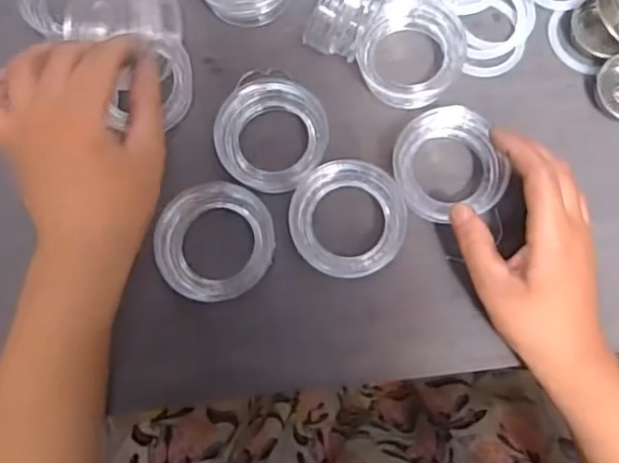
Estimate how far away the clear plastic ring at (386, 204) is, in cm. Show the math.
Edges: (288, 218), (407, 218)
Physical span ≈ 7.3 cm
Span in pixels = 407 - 288 = 119 px
Focal length ≈ 640 px
Depth = focal length · physical span / span in pixels = 640 · 7.3 / 119 = 39.3 cm
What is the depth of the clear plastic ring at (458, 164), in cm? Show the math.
Edges: (446, 105), (446, 224)
Physical span ≈ 7.3 cm
Span in pixels = 224 - 105 = 119 px
Depth = focal length · physical span / span in pixels = 640 · 7.3 / 119 = 39.3 cm
